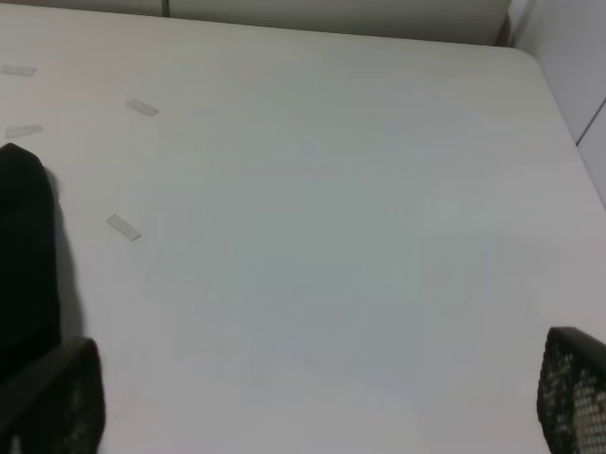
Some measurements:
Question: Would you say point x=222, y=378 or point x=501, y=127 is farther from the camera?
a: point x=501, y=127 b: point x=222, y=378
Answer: a

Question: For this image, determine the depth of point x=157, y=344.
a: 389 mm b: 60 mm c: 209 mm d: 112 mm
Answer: a

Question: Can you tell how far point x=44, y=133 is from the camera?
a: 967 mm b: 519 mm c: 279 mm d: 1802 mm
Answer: b

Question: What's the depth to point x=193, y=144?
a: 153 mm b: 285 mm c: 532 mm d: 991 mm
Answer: c

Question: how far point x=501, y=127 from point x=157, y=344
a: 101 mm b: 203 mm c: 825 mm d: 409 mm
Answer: d

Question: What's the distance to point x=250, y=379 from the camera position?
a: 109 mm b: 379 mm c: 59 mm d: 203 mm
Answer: b

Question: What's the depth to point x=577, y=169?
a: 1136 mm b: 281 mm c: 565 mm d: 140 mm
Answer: c

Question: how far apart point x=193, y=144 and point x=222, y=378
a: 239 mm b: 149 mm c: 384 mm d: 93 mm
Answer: a

